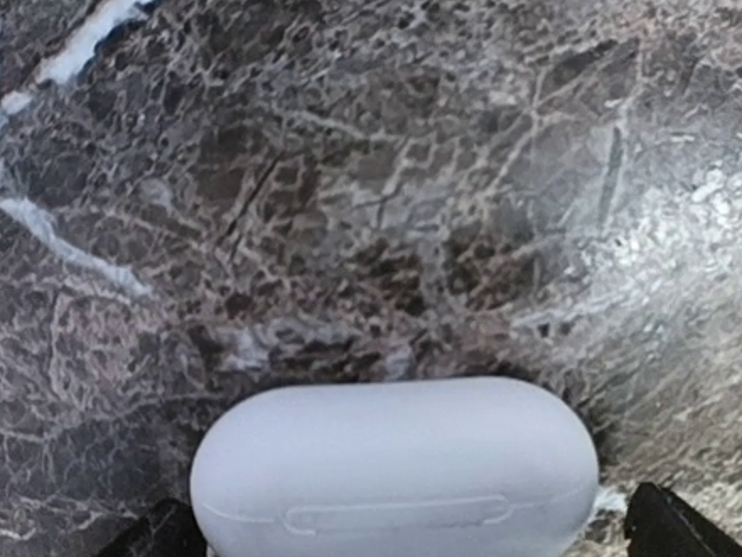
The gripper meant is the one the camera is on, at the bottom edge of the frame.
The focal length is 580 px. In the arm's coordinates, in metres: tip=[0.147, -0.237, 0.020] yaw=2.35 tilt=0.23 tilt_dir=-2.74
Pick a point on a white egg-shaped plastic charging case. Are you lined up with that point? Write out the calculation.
White egg-shaped plastic charging case: pixel (420, 485)
Where the gripper would land: (418, 532)
Error right in the image ≈ 0.000 m
Error up in the image ≈ 0.020 m
Image right, in the arm's axes = (cos(yaw), sin(yaw)) = (cos(2.35), sin(2.35)) = (-0.703, 0.711)
Image up, in the arm's axes = (-sin(yaw), cos(yaw)) = (-0.711, -0.703)
Move = error right · image right + error up · image up = 0.000 · (-0.703, 0.711) + 0.020 · (-0.711, -0.703) = (-0.014, -0.014) m
Target = tip + move = (0.147, -0.237) + (-0.014, -0.014) = (0.133, -0.251) m
Distance to move = √((-0.014)² + (-0.014)²) = 0.01980 m
Lined up (within 0.02 m)? 0.01980 < 0.02, so yes
